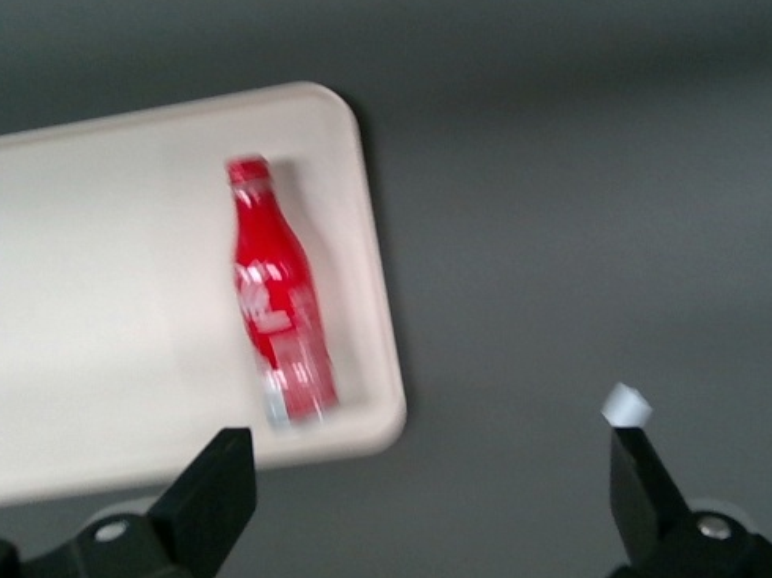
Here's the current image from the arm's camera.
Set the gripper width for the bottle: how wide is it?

About 49 mm across.

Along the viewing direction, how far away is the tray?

455 mm or so.

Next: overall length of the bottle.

I'd say 185 mm.

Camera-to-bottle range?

About 402 mm.

